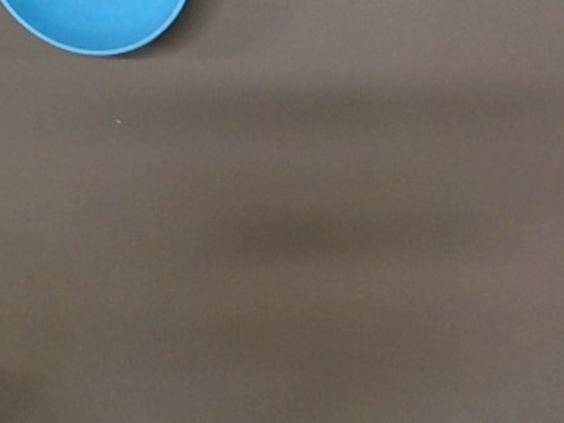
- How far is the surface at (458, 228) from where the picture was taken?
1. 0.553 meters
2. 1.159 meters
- 1
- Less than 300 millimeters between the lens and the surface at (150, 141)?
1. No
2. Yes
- 1
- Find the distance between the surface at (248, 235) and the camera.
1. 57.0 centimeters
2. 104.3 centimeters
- 1
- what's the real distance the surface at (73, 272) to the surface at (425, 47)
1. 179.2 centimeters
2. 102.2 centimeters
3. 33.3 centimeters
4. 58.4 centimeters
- 3
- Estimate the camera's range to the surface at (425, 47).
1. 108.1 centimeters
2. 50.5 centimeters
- 2
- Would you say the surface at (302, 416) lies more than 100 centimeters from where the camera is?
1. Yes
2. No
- 2
